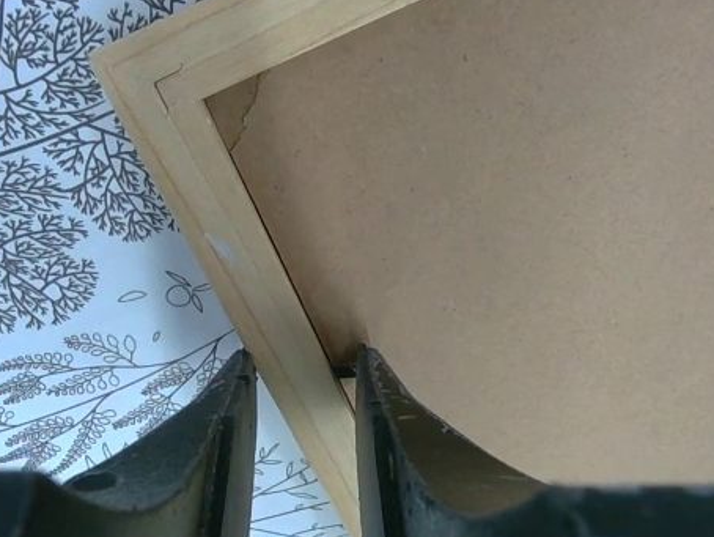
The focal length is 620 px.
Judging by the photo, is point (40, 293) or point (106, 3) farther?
point (40, 293)

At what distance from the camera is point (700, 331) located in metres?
0.169

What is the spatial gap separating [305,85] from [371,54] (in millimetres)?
15

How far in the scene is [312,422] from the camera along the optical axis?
0.502 ft

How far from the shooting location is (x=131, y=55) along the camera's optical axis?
111 millimetres

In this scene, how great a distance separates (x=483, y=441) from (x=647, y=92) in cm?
9.6

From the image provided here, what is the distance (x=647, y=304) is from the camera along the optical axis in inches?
6.39

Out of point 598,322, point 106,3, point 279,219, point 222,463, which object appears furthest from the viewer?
point 598,322

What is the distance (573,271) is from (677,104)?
0.141 feet

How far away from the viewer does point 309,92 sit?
12.7cm

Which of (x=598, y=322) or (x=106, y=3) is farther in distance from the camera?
(x=598, y=322)

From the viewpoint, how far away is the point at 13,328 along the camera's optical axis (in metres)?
0.139

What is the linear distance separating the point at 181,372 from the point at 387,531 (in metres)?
0.088

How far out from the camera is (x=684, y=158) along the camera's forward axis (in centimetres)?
14.7

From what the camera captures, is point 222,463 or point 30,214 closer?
point 222,463

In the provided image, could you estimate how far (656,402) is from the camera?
0.177m

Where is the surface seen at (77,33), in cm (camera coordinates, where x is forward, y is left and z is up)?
(11.8, 5.5, 4.6)

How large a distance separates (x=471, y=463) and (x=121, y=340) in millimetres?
98

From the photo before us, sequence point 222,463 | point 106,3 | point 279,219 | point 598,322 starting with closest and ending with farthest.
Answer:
point 222,463 < point 106,3 < point 279,219 < point 598,322

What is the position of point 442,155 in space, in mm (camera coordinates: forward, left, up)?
(137, -18, 25)

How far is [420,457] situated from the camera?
0.270 feet

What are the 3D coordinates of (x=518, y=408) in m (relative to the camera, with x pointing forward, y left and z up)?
(0.169, -0.043, -0.038)
